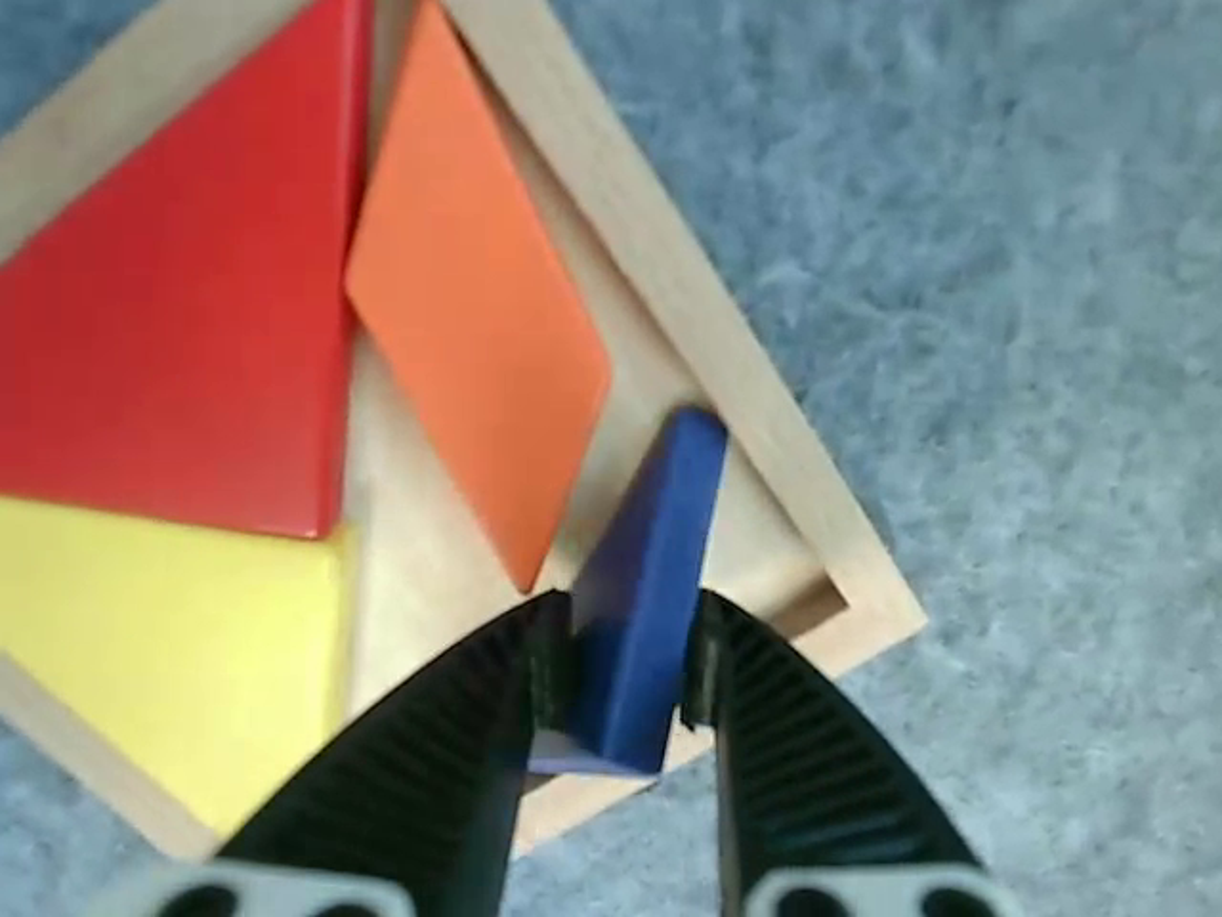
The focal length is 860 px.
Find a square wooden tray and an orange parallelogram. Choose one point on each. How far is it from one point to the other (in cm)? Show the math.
Square wooden tray: at (716, 375), depth ≈ 11.4 cm
Orange parallelogram: at (468, 325), depth ≈ 10.7 cm
Difference in the image plane ≈ 3.2 cm
Depth difference = 11.4 - 10.7 = 0.7 cm
Distance = √(difference in the image plane² + depth difference²) = √(3.2² + 0.7²) = 3.3 cm
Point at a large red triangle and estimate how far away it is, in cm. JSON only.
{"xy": [189, 325], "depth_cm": 10.5}
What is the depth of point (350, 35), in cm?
9.5
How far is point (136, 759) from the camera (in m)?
0.131
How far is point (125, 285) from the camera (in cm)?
10.3
